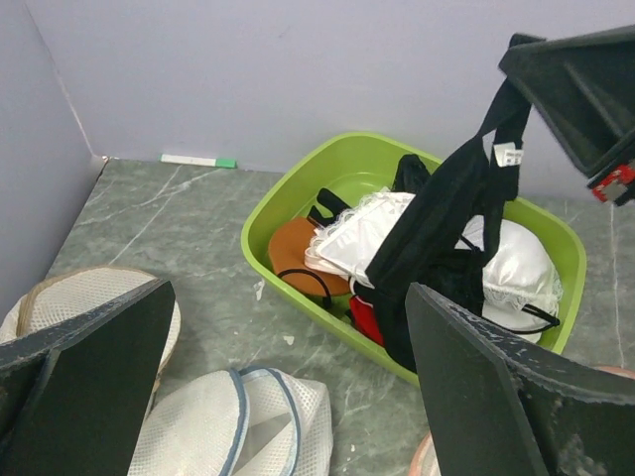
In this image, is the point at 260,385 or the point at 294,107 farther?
the point at 294,107

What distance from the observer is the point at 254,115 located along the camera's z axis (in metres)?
0.604

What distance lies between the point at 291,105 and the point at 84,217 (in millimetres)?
334

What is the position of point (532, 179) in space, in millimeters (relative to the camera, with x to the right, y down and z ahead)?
(317, -86, 638)

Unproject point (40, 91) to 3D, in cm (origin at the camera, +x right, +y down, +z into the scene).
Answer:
(-36.3, -19.1, 54.7)

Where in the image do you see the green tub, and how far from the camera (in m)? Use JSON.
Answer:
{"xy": [277, 212], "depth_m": 0.544}

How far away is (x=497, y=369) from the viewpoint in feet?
0.261

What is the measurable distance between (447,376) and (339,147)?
51.9cm

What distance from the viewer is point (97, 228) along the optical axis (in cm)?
59.1

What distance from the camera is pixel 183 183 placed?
0.647 m

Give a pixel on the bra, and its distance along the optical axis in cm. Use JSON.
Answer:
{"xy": [443, 223], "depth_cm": 30.9}

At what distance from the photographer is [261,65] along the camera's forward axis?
0.545 meters

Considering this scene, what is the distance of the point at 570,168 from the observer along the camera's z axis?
614mm

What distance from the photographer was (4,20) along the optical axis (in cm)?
47.8

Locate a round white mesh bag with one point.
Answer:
[228,431]

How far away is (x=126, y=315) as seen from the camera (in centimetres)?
11.0

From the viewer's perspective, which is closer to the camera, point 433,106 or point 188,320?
point 188,320

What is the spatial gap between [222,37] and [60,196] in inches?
12.80

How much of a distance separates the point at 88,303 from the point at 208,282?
0.152 metres

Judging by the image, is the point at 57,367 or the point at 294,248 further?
the point at 294,248
